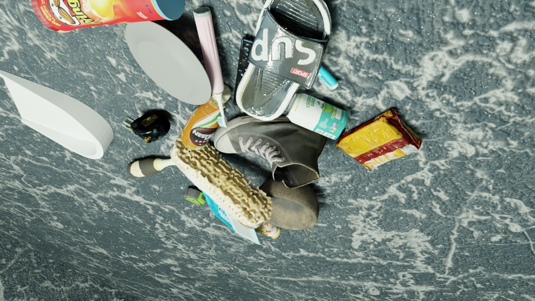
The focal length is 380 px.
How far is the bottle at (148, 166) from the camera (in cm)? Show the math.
Edge pixels: (127, 172), (173, 161)
Actual size across the line of sight ≈ 12.0 cm
Apparent size = √((173 - 127)² + (172 - 161)²) = 47 px
Depth = focal length × actual size / apparent size = 380 × 12.0 / 47 = 97.0 cm
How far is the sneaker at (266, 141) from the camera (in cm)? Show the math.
Edge pixels: (219, 128), (319, 178)
Actual size across the line of sight ≈ 21.6 cm
Apparent size = √((319 - 219)² + (178 - 128)²) = 112 px
Depth = focal length × actual size / apparent size = 380 × 21.6 / 112 = 73.3 cm
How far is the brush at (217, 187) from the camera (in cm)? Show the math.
Edge pixels: (175, 141), (266, 221)
Actual size across the line of sight ≈ 26.9 cm
Apparent size = √((266 - 175)² + (221 - 141)²) = 121 px
Depth = focal length × actual size / apparent size = 380 × 26.9 / 121 = 84.5 cm
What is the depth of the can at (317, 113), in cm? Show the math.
Edge pixels: (290, 103), (346, 127)
Actual size across the line of sight ≈ 10.5 cm
Apparent size = √((346 - 290)² + (127 - 103)²) = 61 px
Depth = focal length × actual size / apparent size = 380 × 10.5 / 61 = 65.4 cm
